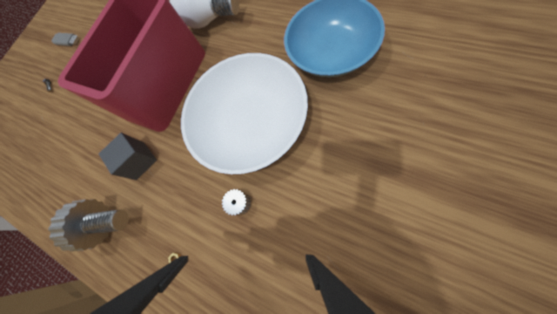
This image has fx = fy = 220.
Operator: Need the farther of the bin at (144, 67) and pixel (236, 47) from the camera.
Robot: Checking the bin at (144, 67) against pixel (236, 47), the farther from the camera turns out to be pixel (236, 47).
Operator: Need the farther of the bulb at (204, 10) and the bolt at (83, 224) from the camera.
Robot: Checking the bulb at (204, 10) against the bolt at (83, 224), the farther from the camera turns out to be the bulb.
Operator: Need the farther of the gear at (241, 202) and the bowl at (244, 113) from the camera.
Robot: Checking the gear at (241, 202) against the bowl at (244, 113), the farther from the camera turns out to be the bowl.
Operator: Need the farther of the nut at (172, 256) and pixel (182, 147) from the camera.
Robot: Checking the nut at (172, 256) against pixel (182, 147), the farther from the camera turns out to be pixel (182, 147).
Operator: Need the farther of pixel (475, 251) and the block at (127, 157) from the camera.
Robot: Checking pixel (475, 251) against the block at (127, 157), the farther from the camera turns out to be the block at (127, 157).
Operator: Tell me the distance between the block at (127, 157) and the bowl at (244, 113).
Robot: Taking depth into account, the block at (127, 157) and the bowl at (244, 113) are 123 mm apart.
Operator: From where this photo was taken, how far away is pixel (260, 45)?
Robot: Pixel (260, 45) has a depth from the camera of 266 mm.
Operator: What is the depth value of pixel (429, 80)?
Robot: In this image, the depth of pixel (429, 80) is roughly 211 mm.
